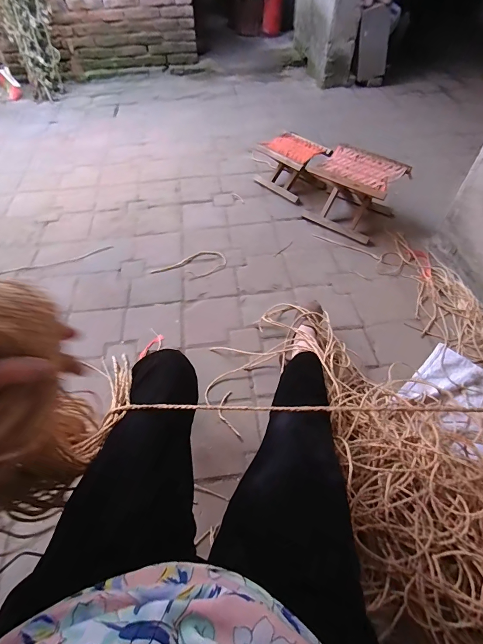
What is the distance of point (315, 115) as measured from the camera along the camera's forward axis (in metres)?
2.207

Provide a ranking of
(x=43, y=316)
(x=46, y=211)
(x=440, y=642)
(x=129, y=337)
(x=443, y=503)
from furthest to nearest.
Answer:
(x=46, y=211) → (x=129, y=337) → (x=443, y=503) → (x=440, y=642) → (x=43, y=316)

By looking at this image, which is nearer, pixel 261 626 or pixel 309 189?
pixel 261 626

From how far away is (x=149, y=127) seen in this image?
6.932ft

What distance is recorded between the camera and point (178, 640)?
0.806 ft

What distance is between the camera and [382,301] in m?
1.223

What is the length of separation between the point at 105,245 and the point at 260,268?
0.680 meters

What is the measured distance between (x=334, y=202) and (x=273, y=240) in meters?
0.333

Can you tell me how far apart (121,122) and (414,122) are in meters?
1.903

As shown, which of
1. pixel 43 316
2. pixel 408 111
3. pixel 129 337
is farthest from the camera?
pixel 408 111

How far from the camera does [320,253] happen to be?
4.488 feet

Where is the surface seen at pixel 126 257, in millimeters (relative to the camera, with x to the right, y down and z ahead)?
(-475, -268, 1355)

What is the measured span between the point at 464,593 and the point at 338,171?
1314 mm

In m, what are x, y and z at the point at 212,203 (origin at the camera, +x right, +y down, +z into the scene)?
(-0.142, -0.569, 1.579)

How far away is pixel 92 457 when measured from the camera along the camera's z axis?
0.444 meters

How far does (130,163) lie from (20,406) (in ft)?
6.157

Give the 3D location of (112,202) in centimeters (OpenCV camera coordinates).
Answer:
(-64.4, -59.7, 163.3)

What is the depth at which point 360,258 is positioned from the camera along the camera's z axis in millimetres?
1348

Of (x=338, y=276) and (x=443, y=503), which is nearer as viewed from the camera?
(x=443, y=503)

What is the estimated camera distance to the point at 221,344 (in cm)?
109.5

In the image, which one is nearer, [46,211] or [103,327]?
[103,327]

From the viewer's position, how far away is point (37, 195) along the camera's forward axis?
167.8cm

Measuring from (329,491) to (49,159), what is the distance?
2.125 meters
